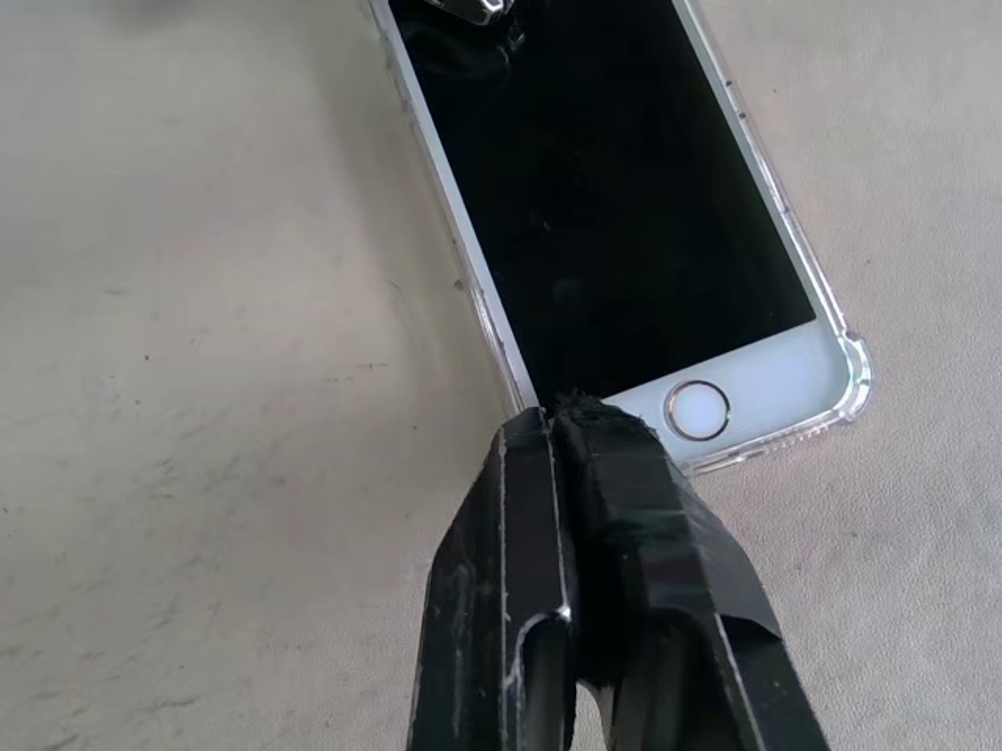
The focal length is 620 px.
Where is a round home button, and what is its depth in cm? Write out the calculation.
Pixel: (699, 409)
Endpoints: (666, 410), (728, 410)
Apparent size = 728 - 666 = 62 px
True size ~ 1.0 cm
Depth = focal length * true size / apparent size = 620 * 1.0 / 62 = 10.0 cm
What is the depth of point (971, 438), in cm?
10.6
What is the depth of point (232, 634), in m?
0.105
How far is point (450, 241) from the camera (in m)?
0.113
